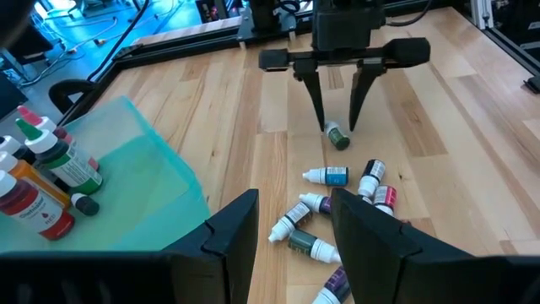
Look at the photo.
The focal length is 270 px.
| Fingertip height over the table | 15.4 centimetres |
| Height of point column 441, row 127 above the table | 0.0 centimetres |
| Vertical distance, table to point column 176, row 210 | 5.2 centimetres |
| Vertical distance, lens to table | 24.6 centimetres |
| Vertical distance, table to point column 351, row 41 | 12.3 centimetres |
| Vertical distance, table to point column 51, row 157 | 7.3 centimetres |
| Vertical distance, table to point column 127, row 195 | 0.0 centimetres |
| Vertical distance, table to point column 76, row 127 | 5.5 centimetres |
